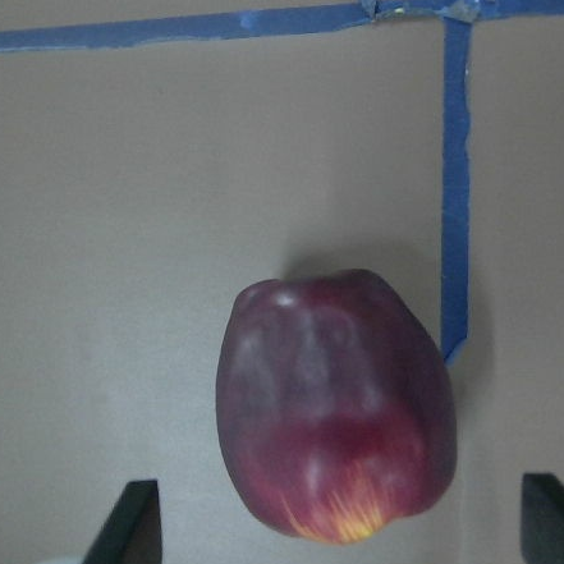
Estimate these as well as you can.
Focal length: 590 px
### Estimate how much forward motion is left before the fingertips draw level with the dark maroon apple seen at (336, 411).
around 1.8 cm

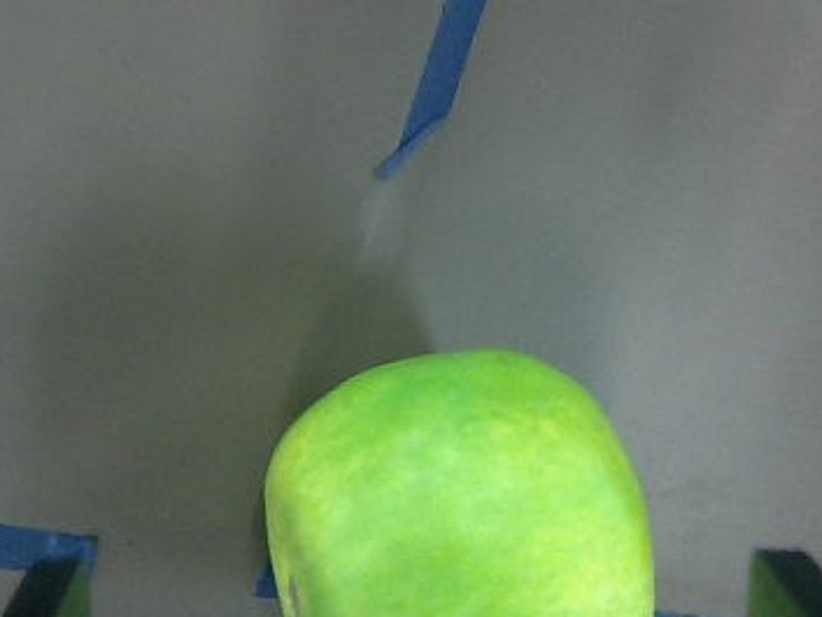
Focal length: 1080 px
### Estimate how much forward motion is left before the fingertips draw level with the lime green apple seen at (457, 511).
around 3.9 cm

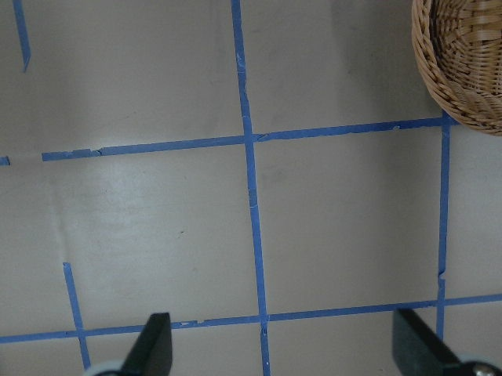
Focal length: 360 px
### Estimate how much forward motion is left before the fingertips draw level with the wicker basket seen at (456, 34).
around 26.5 cm

